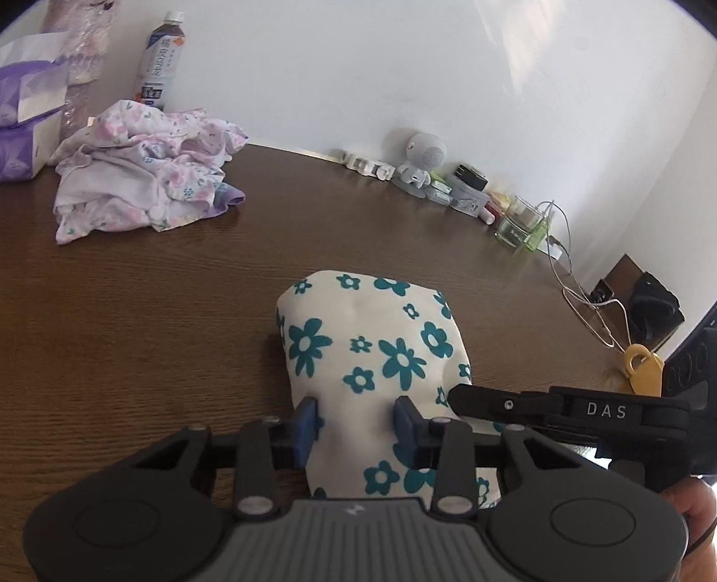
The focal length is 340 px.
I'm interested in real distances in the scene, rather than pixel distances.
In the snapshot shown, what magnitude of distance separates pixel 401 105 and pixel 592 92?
2.115ft

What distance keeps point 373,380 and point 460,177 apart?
0.709 meters

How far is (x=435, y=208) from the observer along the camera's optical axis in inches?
26.64

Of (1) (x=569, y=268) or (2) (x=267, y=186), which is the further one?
(1) (x=569, y=268)

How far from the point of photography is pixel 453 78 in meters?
0.596

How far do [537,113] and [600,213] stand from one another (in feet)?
2.193

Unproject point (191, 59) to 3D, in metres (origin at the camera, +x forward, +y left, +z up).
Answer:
(0.406, 0.265, 0.385)

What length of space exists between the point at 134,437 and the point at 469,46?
80.1 centimetres

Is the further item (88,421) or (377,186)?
(377,186)

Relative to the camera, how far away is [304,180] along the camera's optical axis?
1.620 feet

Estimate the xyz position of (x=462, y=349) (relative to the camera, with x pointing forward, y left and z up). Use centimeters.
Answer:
(22.0, -7.0, -3.9)

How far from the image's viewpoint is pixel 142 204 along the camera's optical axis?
0.251 m

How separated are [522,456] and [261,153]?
56.9cm

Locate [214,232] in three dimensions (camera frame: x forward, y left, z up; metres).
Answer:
(0.300, 0.137, 0.059)

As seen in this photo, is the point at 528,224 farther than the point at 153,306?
Yes

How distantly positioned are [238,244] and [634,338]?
1.370 metres

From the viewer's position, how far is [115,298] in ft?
0.635

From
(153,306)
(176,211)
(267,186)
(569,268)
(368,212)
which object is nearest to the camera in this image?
(153,306)

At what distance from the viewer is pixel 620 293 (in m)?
1.088

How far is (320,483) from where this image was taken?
0.430 feet

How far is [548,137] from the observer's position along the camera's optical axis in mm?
775

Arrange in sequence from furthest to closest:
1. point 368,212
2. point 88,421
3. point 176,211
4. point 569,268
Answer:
point 569,268
point 368,212
point 176,211
point 88,421

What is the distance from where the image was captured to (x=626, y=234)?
1.260 metres
